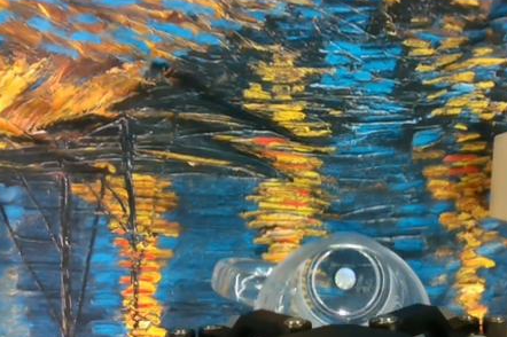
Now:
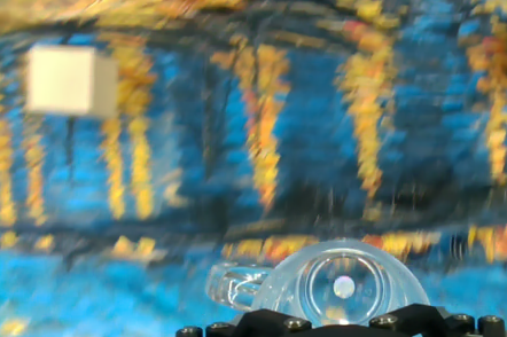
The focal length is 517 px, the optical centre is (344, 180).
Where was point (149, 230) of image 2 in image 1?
out of view
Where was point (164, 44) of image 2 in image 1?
[5, 172]
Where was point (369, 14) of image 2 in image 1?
[290, 120]
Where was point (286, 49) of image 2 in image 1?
[172, 175]
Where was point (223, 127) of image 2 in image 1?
[87, 288]
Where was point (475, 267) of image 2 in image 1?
out of view
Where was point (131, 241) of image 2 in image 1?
out of view
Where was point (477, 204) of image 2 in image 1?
out of view
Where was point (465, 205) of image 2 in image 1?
out of view
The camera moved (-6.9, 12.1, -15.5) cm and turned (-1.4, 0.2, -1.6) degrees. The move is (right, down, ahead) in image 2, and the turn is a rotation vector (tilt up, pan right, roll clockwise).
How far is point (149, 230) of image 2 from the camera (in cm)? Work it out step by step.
Same point in image 1: out of view, so can't triangulate
Estimated depth: about 55.2 cm
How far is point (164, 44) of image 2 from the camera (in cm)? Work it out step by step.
Same point in image 1: (5, 172)
Lens distortion: small
Without the rotation = (5, 172) rotated by (1.4, -0.2, 1.6) degrees = (3, 150)
Shift in x = 3 - 164 = -161 px
Pixels from centre = 3 - 344 = -341 px
Depth = (focal length * move right - pixels from centre * move ahead) / shift = (517 * (-6.9) - (-341) * (-15.5)) / (-161) = (-3567.3 - 5285.5) / (-161) = -8852.8 / (-161) = 55.0 cm
